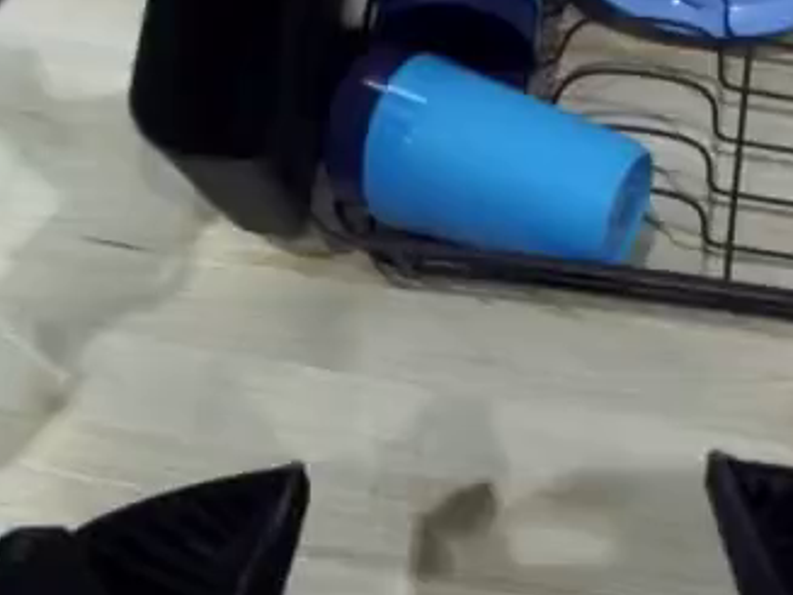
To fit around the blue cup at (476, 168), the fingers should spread 6.2 centimeters.
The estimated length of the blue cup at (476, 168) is 13.3 centimeters.
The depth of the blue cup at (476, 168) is 34.8 centimeters.
